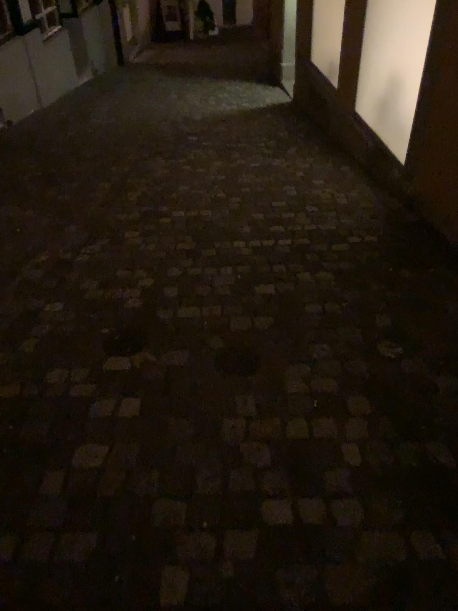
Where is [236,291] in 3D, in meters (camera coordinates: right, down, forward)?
(0.04, -0.04, 2.39)

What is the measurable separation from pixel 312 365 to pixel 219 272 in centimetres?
85

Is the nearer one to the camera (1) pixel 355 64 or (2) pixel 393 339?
(2) pixel 393 339

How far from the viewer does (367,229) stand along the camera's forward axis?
9.73ft

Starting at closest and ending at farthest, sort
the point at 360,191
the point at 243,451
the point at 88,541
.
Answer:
1. the point at 88,541
2. the point at 243,451
3. the point at 360,191

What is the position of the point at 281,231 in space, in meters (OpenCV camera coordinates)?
(0.32, -0.40, 2.97)

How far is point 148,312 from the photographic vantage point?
2.26m

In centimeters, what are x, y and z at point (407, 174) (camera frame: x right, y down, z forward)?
(112, -78, 313)

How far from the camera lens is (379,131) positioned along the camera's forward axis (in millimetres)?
3596

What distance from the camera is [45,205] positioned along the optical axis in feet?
11.3

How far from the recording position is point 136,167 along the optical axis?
4.18m

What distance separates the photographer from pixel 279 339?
2.06 metres

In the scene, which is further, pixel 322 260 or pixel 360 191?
pixel 360 191

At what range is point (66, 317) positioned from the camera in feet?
7.38

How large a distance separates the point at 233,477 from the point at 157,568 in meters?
0.33

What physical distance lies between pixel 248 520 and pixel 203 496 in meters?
0.15

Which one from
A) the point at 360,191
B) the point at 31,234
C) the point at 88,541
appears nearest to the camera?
the point at 88,541

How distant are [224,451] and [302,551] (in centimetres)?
39

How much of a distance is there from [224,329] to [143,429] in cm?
63

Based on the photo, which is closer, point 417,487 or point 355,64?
point 417,487

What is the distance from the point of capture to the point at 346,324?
2111 millimetres

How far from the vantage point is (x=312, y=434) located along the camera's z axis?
1604 mm

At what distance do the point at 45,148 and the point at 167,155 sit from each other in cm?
125
